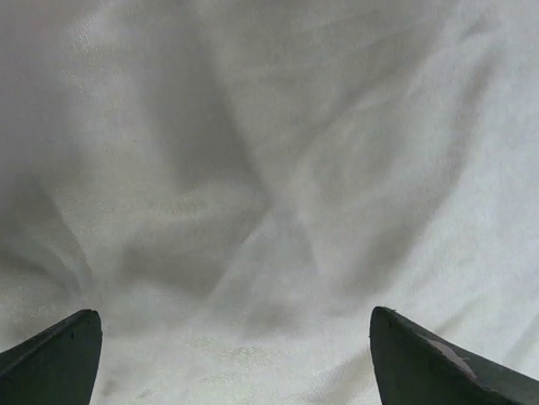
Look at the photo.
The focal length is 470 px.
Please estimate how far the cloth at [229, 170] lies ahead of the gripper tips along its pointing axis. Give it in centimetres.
3.8
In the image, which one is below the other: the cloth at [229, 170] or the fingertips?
the fingertips
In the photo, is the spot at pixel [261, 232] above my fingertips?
yes
